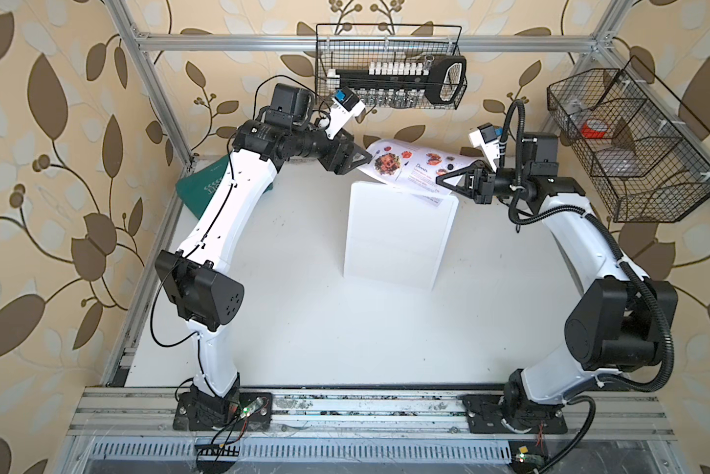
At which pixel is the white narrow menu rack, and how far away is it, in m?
(387, 224), 0.793 m
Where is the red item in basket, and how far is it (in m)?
(591, 128), 0.822 m
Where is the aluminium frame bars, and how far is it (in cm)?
(601, 42), 90.5 cm
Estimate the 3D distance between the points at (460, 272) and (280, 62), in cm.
75.8
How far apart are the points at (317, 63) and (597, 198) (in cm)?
72.8
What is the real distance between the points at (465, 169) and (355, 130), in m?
0.524
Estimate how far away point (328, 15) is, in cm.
89.4
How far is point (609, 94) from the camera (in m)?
0.866
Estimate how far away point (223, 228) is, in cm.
49.7
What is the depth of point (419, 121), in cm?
114.1
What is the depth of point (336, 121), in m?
0.657
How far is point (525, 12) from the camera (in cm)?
88.5
